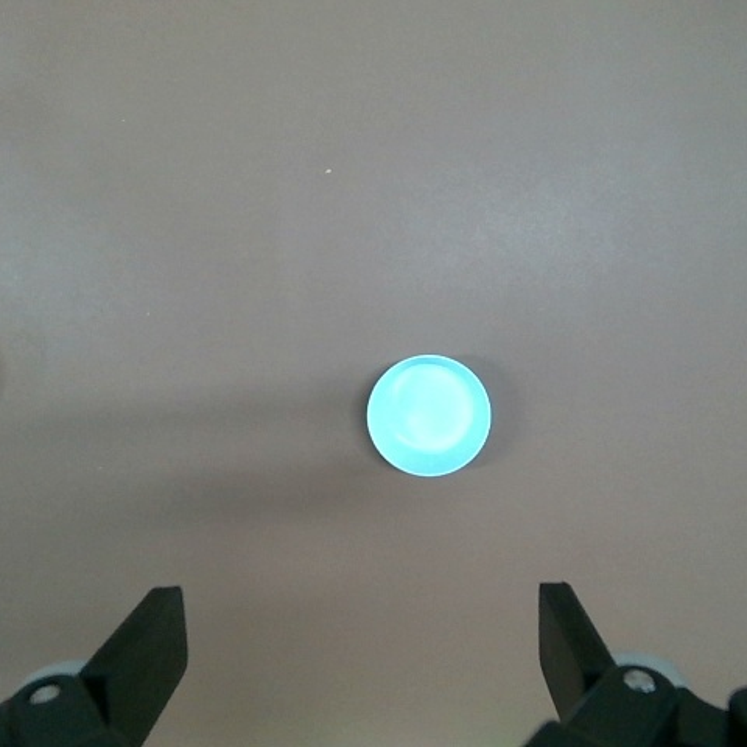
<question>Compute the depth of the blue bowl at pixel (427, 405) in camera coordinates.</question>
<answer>Roughly 621 millimeters.</answer>
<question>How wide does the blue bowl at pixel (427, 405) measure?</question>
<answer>I'd put it at 123 millimeters.</answer>
